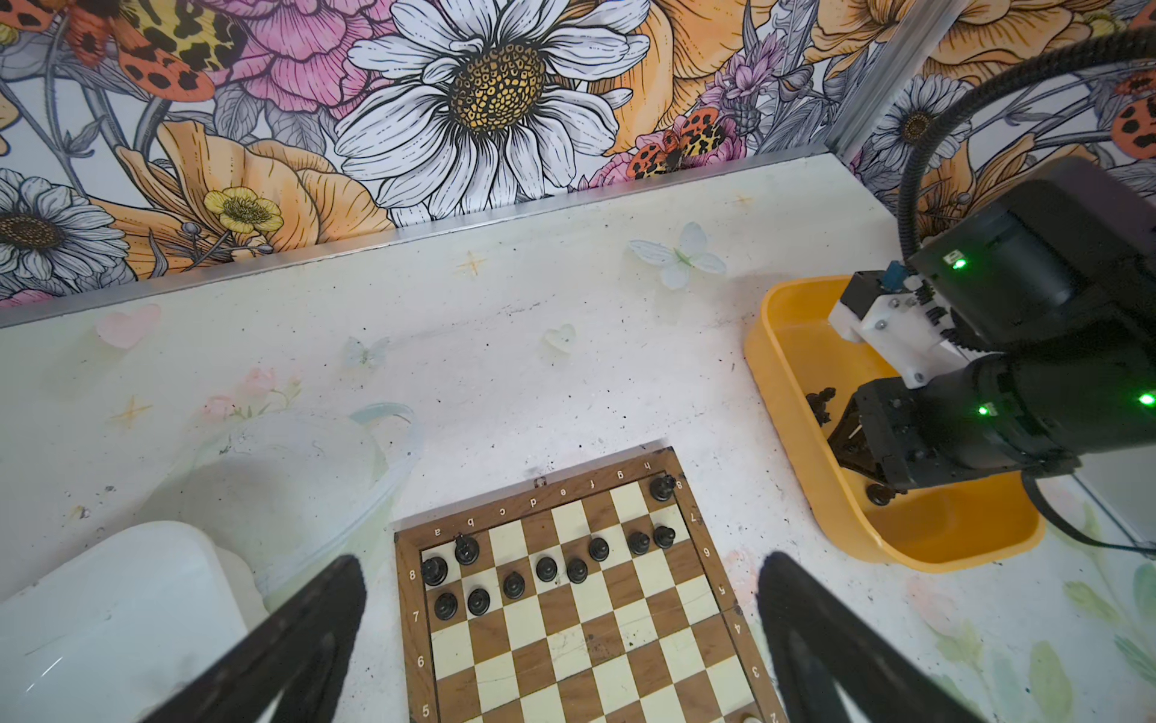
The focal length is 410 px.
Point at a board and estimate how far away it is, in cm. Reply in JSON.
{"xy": [628, 646], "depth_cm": 28.8}
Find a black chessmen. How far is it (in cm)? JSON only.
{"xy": [435, 568], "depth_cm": 29.1}
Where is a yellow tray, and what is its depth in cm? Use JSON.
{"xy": [949, 528], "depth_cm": 35.4}
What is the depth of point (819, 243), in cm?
53.3
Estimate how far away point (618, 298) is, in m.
0.461
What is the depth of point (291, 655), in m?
0.071
